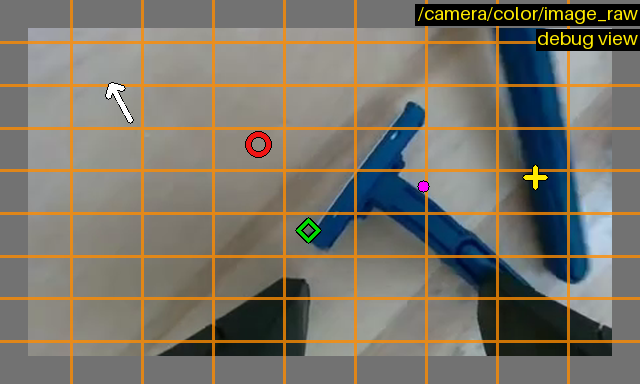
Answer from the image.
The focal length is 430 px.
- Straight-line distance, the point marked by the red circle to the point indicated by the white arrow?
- 2.6 cm
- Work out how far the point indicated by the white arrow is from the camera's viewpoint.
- 7.4 cm
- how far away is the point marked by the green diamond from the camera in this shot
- 8.5 cm
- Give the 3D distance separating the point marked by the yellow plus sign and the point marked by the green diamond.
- 4.9 cm
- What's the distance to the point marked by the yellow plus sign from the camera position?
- 8.8 cm
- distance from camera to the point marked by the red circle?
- 7.9 cm
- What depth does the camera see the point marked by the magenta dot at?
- 8.7 cm
